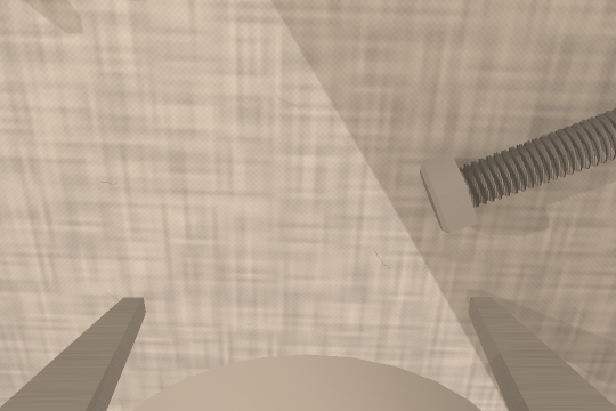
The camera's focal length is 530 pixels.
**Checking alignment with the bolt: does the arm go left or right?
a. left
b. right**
b

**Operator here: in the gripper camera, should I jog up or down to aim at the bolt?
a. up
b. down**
a

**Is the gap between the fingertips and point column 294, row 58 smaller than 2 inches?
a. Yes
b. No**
b

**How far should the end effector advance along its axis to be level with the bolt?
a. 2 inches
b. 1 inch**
a

